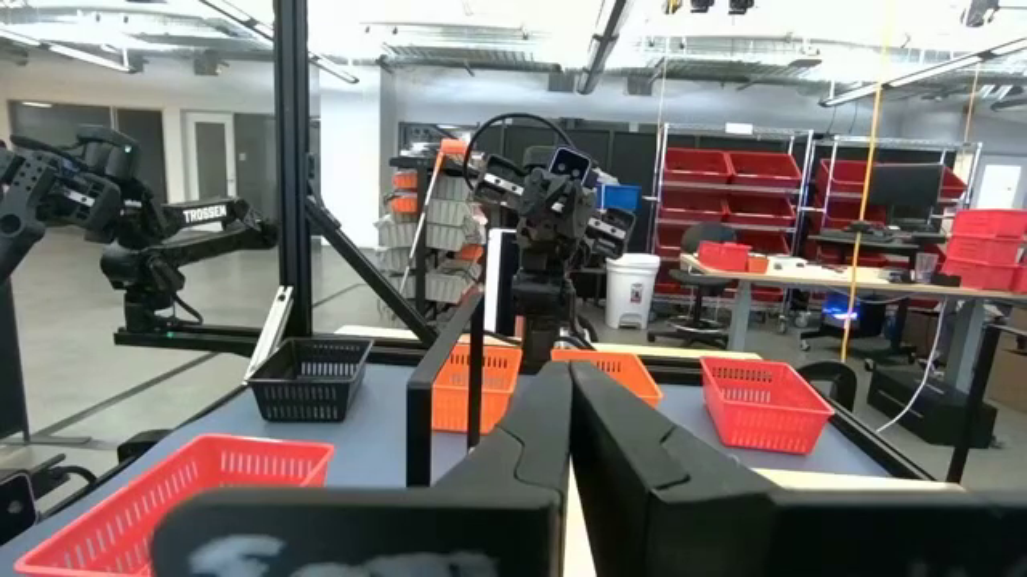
Side to side, the width of the white bucket is about 36cm.
The estimated length of the white bucket is 58cm.
The estimated depth of the orange basket at pixel <507, 359> from the camera is 68cm.
Seen from the camera, the red basket at pixel <764, 169> lies at a depth of 426cm.
A string stretched from the red basket at pixel <764, 169> to the orange basket at pixel <507, 359> would measure 428cm.
The distance from the camera to the white bucket comes out to 418cm.
